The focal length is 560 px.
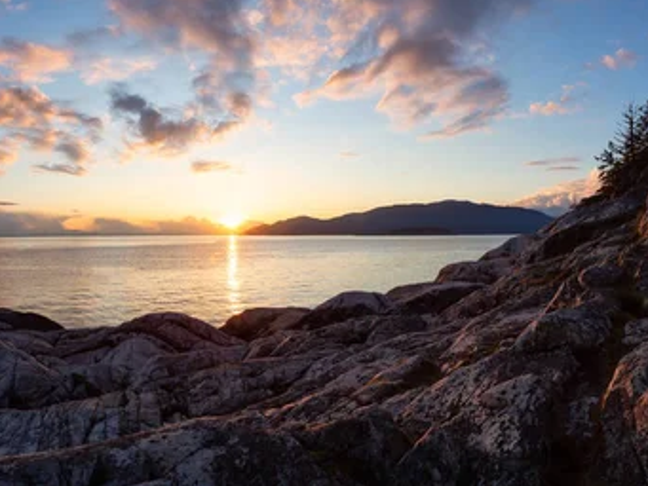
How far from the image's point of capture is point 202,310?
236 feet

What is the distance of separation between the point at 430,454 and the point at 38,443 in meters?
13.5

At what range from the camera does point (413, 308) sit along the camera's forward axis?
1391 inches

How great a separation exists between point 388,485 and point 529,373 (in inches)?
141

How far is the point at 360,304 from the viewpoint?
3915 centimetres

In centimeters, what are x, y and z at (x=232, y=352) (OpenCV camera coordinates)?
(-486, 573, 2917)

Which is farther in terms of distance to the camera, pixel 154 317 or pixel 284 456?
pixel 154 317

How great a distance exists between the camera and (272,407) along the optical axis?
683 inches

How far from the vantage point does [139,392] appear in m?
20.3

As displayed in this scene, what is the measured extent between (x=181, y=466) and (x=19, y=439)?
12238 mm

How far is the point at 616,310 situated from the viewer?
13.0 metres

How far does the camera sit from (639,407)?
30.3ft

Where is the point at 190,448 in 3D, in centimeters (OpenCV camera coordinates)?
(-209, 322, 860)

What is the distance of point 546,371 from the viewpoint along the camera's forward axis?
1095 centimetres

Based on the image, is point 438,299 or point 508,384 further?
point 438,299

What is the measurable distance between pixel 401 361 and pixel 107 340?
22.9 metres

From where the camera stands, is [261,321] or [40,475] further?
[261,321]

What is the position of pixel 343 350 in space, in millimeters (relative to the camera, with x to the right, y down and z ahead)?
(666, 4262, 22685)

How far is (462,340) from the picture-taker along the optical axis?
1554 cm

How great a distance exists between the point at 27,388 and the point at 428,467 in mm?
18374

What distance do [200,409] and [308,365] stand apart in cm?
444

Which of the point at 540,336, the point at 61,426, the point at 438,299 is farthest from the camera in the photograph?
the point at 438,299

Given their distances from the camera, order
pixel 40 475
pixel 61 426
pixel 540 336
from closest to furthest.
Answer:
pixel 40 475 < pixel 540 336 < pixel 61 426
